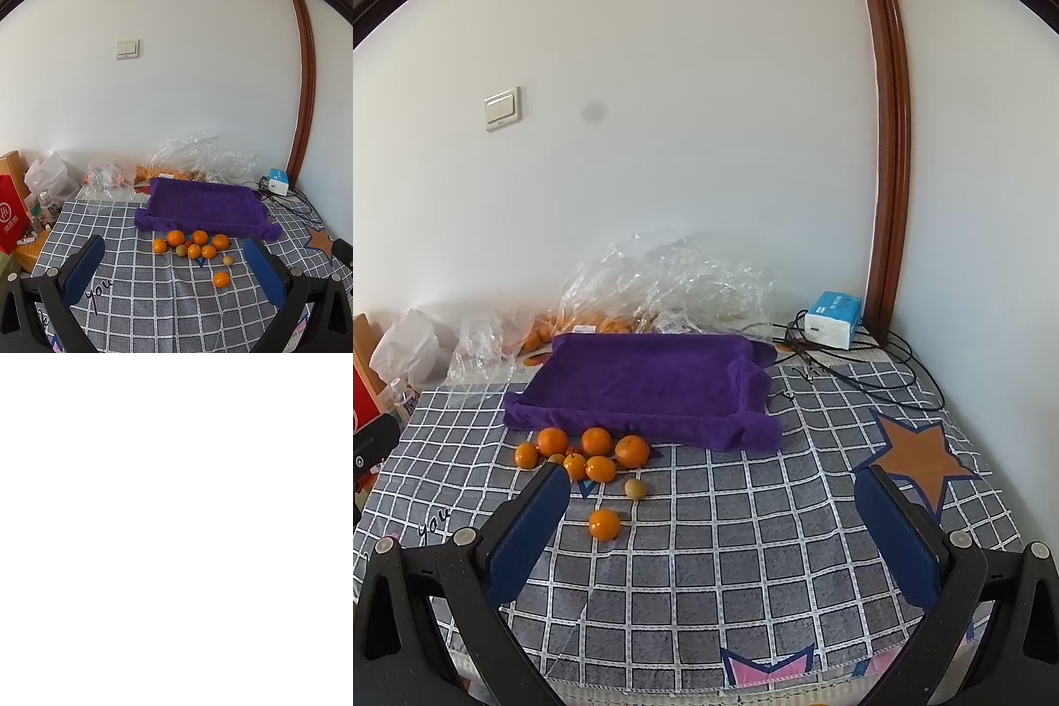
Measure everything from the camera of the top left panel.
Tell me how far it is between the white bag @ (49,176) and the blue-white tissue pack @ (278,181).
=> 0.916 meters.
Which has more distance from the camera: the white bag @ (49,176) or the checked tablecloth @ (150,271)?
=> The white bag.
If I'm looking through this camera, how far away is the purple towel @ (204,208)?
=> 0.498 meters.
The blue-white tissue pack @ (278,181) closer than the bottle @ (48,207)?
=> No.
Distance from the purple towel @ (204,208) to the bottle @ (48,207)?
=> 0.541 meters.
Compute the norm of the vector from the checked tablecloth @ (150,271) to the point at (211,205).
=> 0.288 meters.
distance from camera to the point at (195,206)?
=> 0.508 meters.
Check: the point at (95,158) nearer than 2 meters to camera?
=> Yes.
